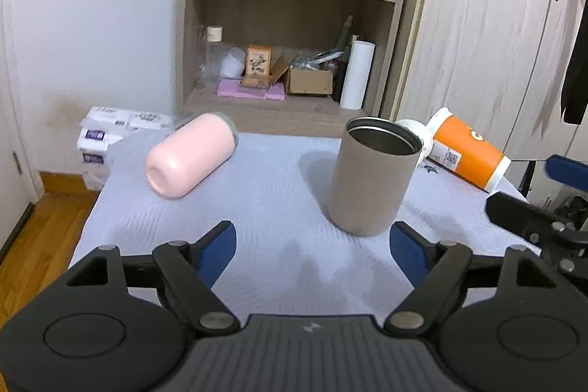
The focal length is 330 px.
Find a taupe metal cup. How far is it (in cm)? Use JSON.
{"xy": [373, 178], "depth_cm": 28.4}
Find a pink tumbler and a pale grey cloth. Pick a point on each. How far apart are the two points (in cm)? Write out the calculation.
Pink tumbler: pixel (191, 155), depth ≈ 32.2 cm
Pale grey cloth: pixel (262, 196), depth ≈ 35.5 cm
Offset in the image plane ≈ 8.5 cm
Depth offset = 35.5 − 32.2 = 3.3 cm
Total distance = √(offset in the image plane² + depth offset²) = √(8.5² + 3.3²) = 9.1 cm
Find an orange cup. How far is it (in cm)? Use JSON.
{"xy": [468, 155], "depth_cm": 42.9}
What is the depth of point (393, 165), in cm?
27.5
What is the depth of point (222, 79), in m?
0.86
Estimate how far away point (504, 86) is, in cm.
72.1
